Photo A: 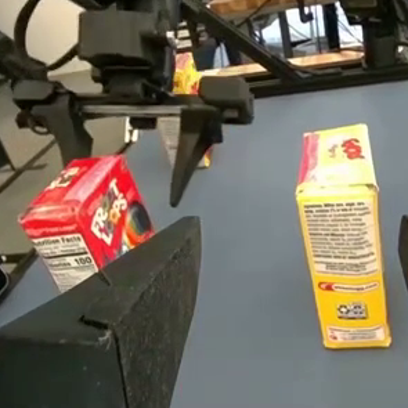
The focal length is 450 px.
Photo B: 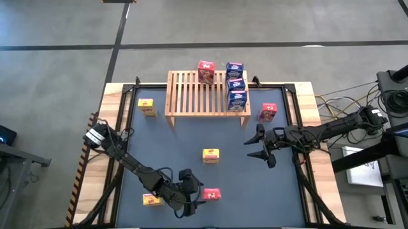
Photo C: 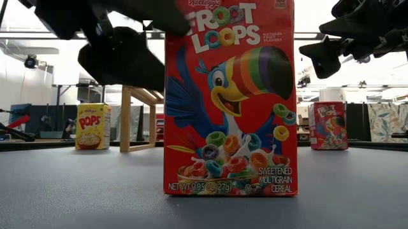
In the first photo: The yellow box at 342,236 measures 4.1cm across.
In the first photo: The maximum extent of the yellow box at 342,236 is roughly 14.0cm.
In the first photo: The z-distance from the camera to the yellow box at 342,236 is 24.0cm.
